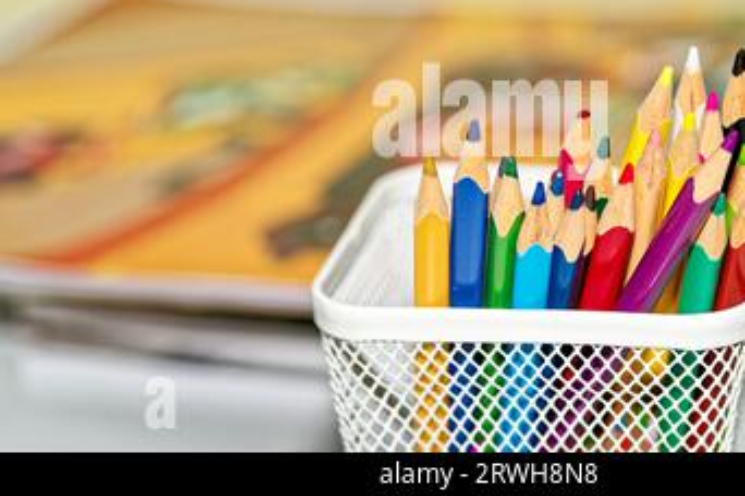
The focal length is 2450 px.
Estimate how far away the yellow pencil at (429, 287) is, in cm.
50.6
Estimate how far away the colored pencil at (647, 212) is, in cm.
49.9
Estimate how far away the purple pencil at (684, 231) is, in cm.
49.3
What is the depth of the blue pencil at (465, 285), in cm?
50.1
